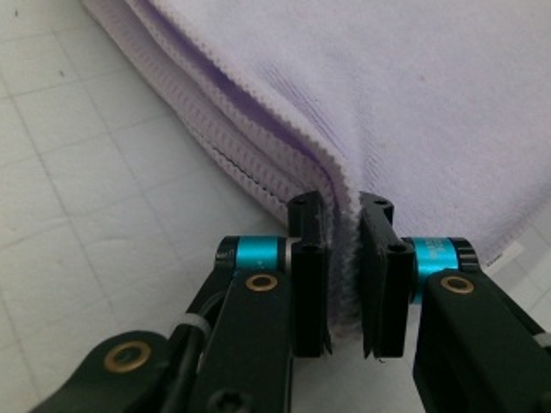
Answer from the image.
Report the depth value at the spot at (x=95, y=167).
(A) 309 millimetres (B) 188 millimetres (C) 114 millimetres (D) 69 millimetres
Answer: (C) 114 millimetres
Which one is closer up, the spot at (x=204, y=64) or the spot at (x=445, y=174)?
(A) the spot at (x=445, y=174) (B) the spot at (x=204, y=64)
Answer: (B) the spot at (x=204, y=64)
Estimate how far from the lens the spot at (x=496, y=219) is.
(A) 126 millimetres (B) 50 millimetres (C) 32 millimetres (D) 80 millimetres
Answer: (A) 126 millimetres
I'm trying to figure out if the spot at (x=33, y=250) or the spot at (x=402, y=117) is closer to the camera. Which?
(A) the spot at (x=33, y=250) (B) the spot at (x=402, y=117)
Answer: (A) the spot at (x=33, y=250)
